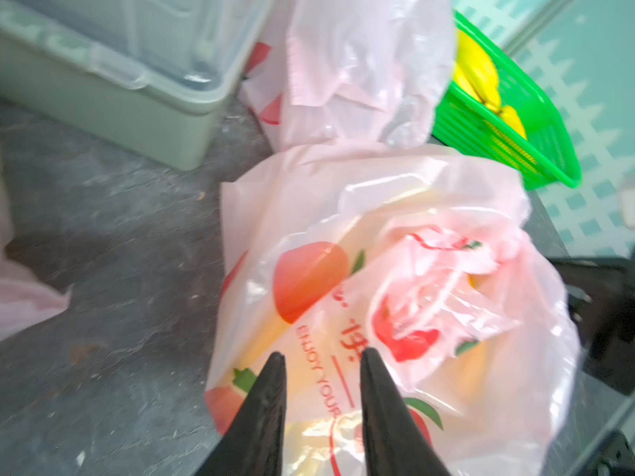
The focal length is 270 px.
### Say the depth of the surface at (366, 410). Answer in mm. Answer in JSON.
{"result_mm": 86}

### For the log: distance between the surface at (450, 461) and the surface at (293, 79), in mm? Answer in JSON.
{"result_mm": 272}

### How far into the scene is the surface at (328, 425), counting from the camera, in mm? Answer in JSON.
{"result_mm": 159}

### Could you tell me how far apart the surface at (619, 99) and the surface at (246, 435) really are, in mm? Answer in JSON.
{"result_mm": 840}

### Is the distance from the camera to the surface at (450, 461) smaller than the distance from the camera to the surface at (293, 79)? Answer in JSON.
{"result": true}

